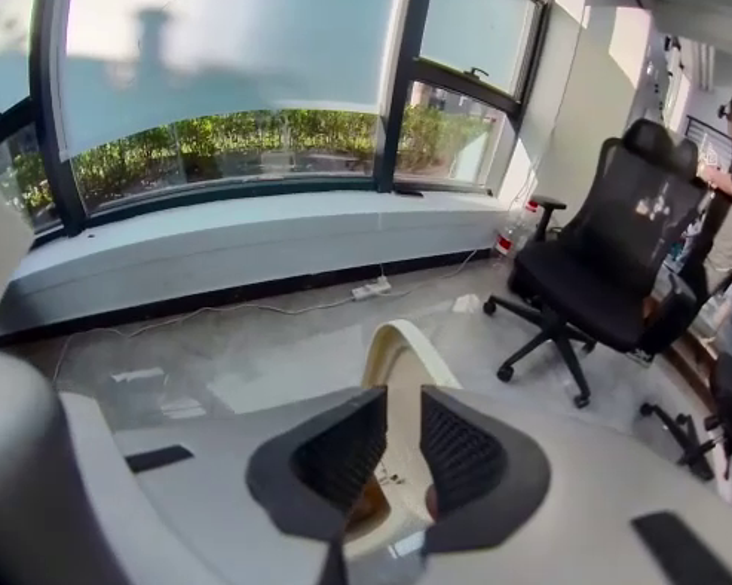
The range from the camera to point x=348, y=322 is 95cm.
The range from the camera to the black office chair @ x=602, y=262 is 62cm.
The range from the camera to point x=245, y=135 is 85cm.
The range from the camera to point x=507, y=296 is 112cm.
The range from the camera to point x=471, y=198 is 126cm.
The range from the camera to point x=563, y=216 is 91cm.
